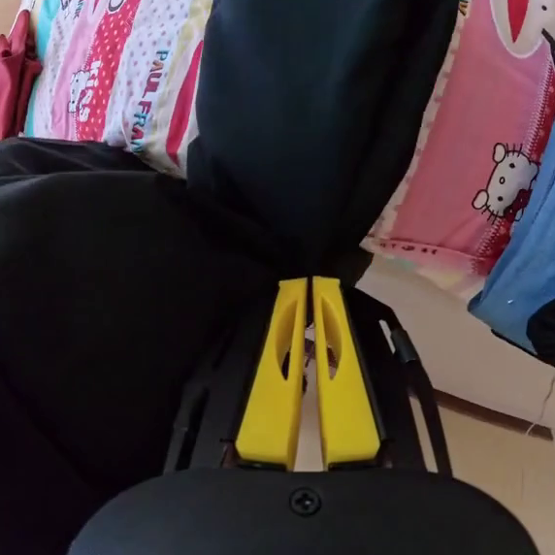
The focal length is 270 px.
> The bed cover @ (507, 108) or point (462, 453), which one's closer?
the bed cover @ (507, 108)
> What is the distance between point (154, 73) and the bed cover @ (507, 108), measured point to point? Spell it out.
four hundred sixty-eight millimetres
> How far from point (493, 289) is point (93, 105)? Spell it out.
six hundred fifty millimetres
